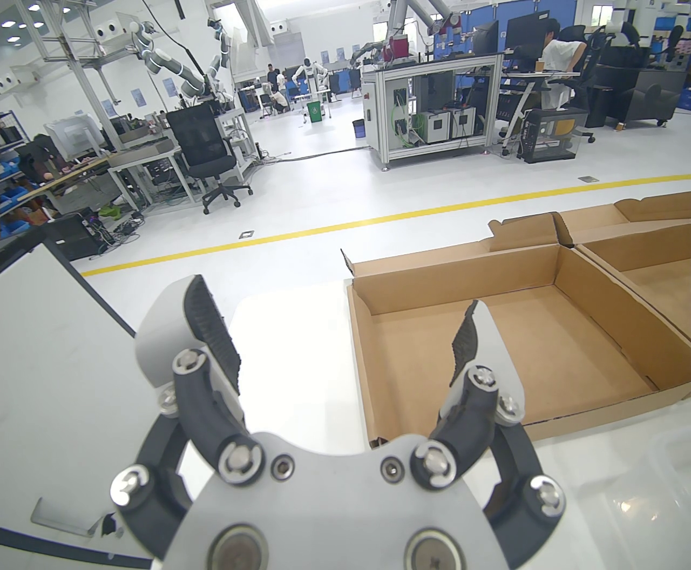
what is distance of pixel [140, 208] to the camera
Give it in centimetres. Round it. 347 cm or so.
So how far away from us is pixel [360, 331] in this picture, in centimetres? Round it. It's about 30 cm away.
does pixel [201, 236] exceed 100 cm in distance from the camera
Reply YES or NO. YES
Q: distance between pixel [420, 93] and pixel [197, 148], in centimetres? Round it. It comes to 248 cm.
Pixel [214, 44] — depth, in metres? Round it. Depth: 3.43 m.
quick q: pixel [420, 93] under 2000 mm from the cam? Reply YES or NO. NO
